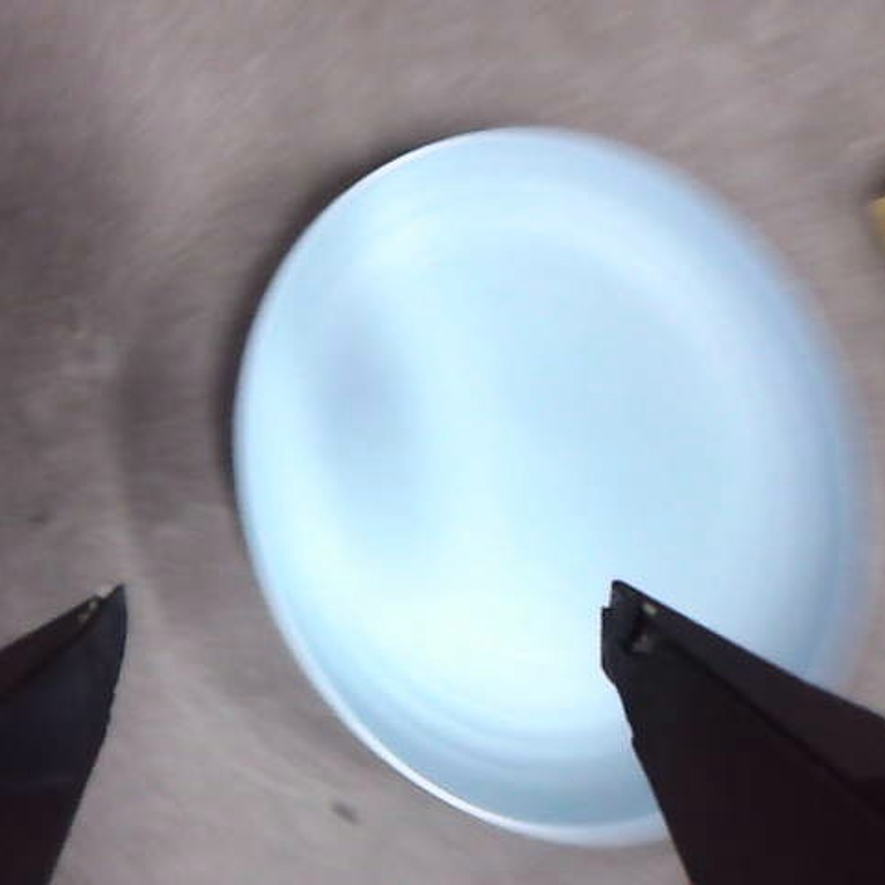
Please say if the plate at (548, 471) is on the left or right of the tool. The plate at (548, 471)? right.
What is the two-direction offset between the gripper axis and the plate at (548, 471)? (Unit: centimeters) Move 5.9 cm right and 3.2 cm down.
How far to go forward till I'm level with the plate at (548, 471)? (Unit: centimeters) Around 13.7 cm forward.
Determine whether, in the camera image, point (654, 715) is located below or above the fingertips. Point (654, 715) appears below the fingertips in the camera image.
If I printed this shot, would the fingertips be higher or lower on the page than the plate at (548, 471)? In the shot, the fingertips appear lower than the plate at (548, 471).
